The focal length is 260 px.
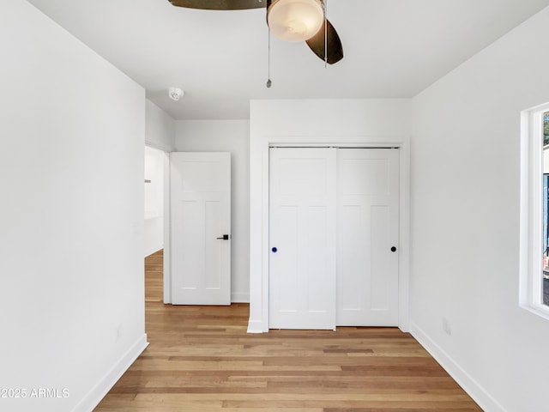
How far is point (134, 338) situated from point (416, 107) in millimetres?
3515

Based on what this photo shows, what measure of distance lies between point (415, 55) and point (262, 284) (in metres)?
2.43

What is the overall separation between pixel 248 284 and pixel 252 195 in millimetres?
1437

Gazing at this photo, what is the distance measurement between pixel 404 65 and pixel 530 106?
2.89 ft

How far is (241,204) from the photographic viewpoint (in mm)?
3574

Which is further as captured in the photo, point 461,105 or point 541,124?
point 461,105

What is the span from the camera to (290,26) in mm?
895

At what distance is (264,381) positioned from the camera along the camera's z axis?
2.05 metres

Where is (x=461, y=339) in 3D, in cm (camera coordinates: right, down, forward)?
(146, 104, 204)

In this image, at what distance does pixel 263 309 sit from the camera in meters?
2.82

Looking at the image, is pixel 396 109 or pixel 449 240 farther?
pixel 396 109

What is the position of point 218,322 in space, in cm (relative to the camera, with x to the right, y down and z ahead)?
(-65, 134, 302)

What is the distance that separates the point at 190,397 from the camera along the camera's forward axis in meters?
1.89

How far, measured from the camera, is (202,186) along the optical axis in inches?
136

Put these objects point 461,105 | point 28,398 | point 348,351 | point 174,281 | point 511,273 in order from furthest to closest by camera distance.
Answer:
point 174,281
point 348,351
point 461,105
point 511,273
point 28,398

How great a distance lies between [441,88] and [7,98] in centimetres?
296

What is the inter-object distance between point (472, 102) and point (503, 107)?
0.29 metres

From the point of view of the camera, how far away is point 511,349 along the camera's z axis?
1612 mm

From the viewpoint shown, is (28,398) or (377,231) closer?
(28,398)

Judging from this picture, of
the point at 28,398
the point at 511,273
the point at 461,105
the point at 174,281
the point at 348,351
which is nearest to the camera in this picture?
the point at 28,398

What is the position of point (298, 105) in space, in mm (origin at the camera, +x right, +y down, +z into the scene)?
(259, -1069, 2768)

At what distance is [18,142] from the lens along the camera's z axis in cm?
131

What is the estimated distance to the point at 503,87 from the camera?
1.66 m
